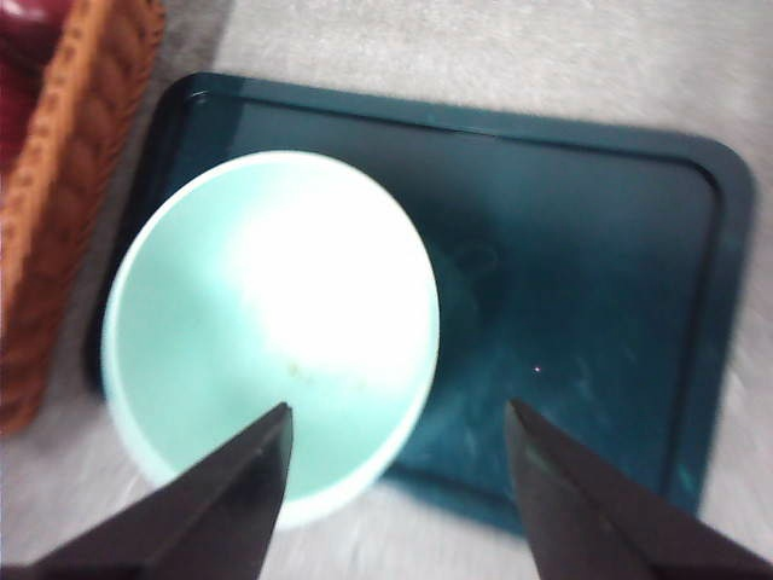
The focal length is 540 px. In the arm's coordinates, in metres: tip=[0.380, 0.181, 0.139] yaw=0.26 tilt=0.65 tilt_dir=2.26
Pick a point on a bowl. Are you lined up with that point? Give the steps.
Bowl: at (278, 283)
Spot straight below the gripper: (472, 415)
Error right in the picture ≈ -0.081 m
Error up in the picture ≈ 0.056 m
Picture right, in the arm's axes = (cos(yaw), sin(yaw)) = (cos(0.26), sin(0.26)) = (0.966, 0.257)
Picture up, in the arm's axes = (-sin(yaw), cos(yaw)) = (-0.257, 0.966)
Move = error right × picture right + error up × picture up = -0.081 × (0.966, 0.257) + 0.056 × (-0.257, 0.966) = (-0.093, 0.033) m
Goal = tip + move = (0.380, 0.181) + (-0.093, 0.033) = (0.287, 0.214) m
Length of the move = √((-0.093)² + 0.033²) = 0.099 m
Lined up (within 0.02 m)? 0.099 ≥ 0.02, so no
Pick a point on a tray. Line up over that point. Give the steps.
Tray: at (586, 244)
Spot straight below the gripper: (472, 415)
Error right in the picture ≈ 0.047 m
Error up in the picture ≈ 0.066 m
Picture right, in the arm's axes = (cos(yaw), sin(yaw)) = (cos(0.26), sin(0.26)) = (0.966, 0.257)
Picture up, in the arm's axes = (-sin(yaw), cos(yaw)) = (-0.257, 0.966)
Move = error right × picture right + error up × picture up = 0.047 × (0.966, 0.257) + 0.066 × (-0.257, 0.966) = (0.028, 0.076) m
Goal = tip + move = (0.380, 0.181) + (0.028, 0.076) = (0.408, 0.257) m
Length of the move = √(0.028² + 0.076²) = 0.081 m
Lined up to begin with (within 0.02 m)? 0.081 ≥ 0.02, so no
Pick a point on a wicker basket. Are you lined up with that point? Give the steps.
Wicker basket: at (98, 73)
Spot straight below the gripper: (472, 415)
Error right in the picture ≈ -0.147 m
Error up in the picture ≈ 0.141 m
Picture right, in the arm's axes = (cos(yaw), sin(yaw)) = (cos(0.26), sin(0.26)) = (0.966, 0.257)
Picture up, in the arm's axes = (-sin(yaw), cos(yaw)) = (-0.257, 0.966)
Move = error right × picture right + error up × picture up = -0.147 × (0.966, 0.257) + 0.141 × (-0.257, 0.966) = (-0.178, 0.098) m
Goal = tip + move = (0.380, 0.181) + (-0.178, 0.098) = (0.202, 0.279) m
Length of the move = √((-0.178)² + 0.098²) = 0.203 m
Lined up (within 0.02 m)? 0.203 ≥ 0.02, so no
